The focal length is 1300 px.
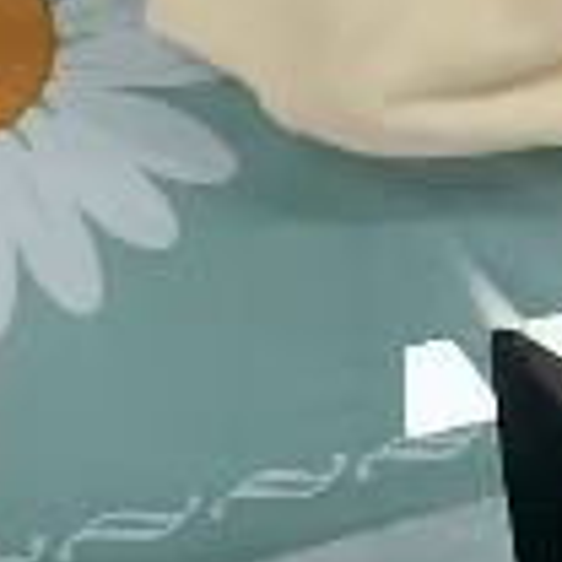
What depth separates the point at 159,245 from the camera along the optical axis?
0.278 m

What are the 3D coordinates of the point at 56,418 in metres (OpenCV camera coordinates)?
(-0.048, 0.030, 0.283)

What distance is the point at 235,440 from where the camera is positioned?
29.7 cm

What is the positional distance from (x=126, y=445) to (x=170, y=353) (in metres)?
0.023

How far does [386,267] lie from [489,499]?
6.7 centimetres

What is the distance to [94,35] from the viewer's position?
0.259 metres

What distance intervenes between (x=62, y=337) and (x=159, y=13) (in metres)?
0.074

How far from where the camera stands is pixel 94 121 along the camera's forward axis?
26.5cm

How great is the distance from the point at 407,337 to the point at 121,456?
2.81 inches

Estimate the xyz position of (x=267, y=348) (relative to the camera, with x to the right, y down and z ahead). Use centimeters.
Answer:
(-0.3, 1.5, 29.4)

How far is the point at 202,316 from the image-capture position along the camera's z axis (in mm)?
288

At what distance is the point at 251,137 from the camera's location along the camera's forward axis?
10.94 inches

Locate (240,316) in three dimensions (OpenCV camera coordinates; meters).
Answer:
(-0.009, 0.008, 0.291)

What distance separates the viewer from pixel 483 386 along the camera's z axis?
0.312 metres

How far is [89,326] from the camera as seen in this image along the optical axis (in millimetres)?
280

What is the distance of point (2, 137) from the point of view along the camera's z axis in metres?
0.260

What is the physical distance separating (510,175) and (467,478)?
0.075 m

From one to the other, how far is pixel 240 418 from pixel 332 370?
0.024 m
